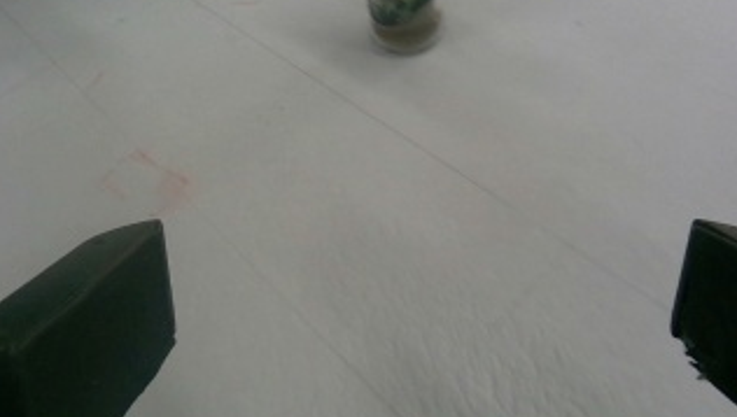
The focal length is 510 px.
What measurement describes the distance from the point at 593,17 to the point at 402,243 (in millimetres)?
168

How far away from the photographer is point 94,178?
258mm

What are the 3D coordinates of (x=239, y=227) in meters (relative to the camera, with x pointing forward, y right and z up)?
(0.228, -0.058, -0.008)

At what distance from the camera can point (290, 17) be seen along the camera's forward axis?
30.7 centimetres

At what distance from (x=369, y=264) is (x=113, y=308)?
0.143 metres

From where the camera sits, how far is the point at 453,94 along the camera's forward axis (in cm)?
25.2

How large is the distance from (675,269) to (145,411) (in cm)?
20.4

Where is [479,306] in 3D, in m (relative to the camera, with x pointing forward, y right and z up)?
(0.191, 0.042, -0.037)

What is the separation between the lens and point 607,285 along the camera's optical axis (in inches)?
7.40

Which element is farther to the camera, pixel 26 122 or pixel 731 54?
pixel 26 122

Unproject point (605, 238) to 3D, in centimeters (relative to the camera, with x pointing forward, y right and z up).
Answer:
(19.8, 9.3, -1.2)

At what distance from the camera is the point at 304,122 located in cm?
25.7

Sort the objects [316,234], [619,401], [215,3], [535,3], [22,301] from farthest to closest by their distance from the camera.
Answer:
[215,3] → [535,3] → [316,234] → [619,401] → [22,301]

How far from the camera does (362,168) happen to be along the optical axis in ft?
0.772

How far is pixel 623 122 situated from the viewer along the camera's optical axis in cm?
22.7

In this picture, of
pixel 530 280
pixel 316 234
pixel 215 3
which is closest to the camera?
pixel 530 280

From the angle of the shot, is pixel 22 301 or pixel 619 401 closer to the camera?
pixel 22 301

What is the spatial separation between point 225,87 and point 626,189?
0.208 m

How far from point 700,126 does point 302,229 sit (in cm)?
18.1

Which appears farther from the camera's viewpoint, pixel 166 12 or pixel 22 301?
pixel 166 12

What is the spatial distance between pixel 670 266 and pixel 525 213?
0.056 meters

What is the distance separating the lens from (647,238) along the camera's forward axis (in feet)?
0.641

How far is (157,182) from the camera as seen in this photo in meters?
0.249
